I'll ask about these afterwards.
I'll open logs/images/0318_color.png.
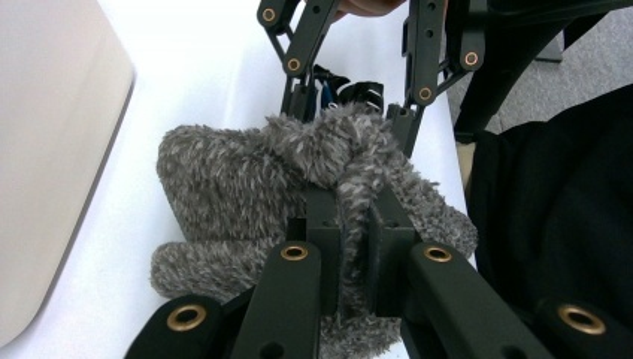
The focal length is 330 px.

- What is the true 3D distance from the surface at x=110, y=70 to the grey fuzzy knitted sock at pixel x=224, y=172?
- 8 inches
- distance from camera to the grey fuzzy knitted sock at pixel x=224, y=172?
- 4 inches
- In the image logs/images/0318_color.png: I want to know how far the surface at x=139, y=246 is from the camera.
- 10 inches
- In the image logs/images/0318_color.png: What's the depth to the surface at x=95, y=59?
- 9 inches
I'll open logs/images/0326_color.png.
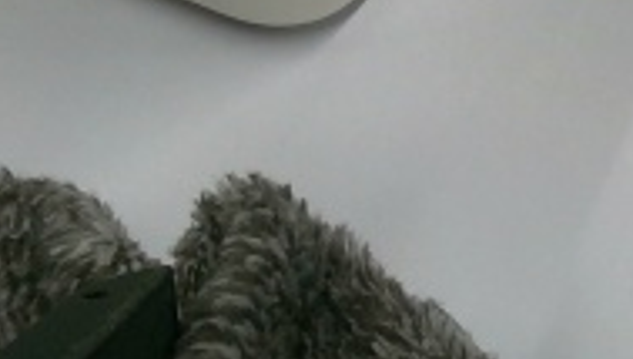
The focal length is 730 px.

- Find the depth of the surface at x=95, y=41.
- 9 inches
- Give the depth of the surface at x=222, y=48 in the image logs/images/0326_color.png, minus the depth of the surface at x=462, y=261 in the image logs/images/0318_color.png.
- 6 inches
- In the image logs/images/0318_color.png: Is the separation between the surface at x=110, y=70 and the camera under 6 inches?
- nope
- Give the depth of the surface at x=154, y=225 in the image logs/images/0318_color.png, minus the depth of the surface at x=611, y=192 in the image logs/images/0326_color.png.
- 2 inches
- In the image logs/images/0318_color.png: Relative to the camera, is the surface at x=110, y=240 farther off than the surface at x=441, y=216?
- yep
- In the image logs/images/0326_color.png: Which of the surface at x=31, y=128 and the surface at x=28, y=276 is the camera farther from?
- the surface at x=31, y=128
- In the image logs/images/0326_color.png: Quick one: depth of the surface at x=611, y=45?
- 9 inches
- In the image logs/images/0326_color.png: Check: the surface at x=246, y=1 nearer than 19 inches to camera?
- yep
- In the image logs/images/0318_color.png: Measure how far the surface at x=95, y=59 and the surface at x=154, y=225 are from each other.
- 5 inches
